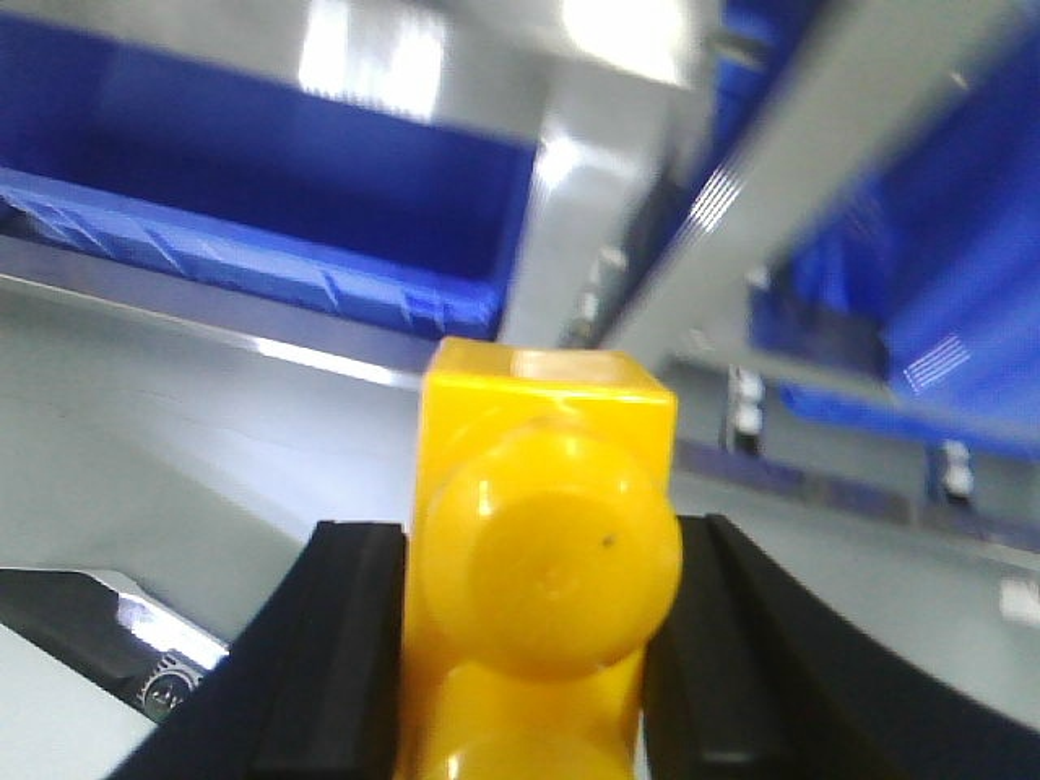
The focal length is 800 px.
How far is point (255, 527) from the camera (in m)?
1.056
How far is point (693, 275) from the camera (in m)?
0.337
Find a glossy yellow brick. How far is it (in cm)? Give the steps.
Location: (545, 554)
Opposite edges: (407, 557), (679, 577)
Size in the image = √((679 − 407)² + (577 − 557)²) = 273 px
Physical size ≈ 3.0 cm
Distance = focal length × physical size / size in the image = 800 × 3.0 / 273 = 8.8 cm
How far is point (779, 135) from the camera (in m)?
0.241
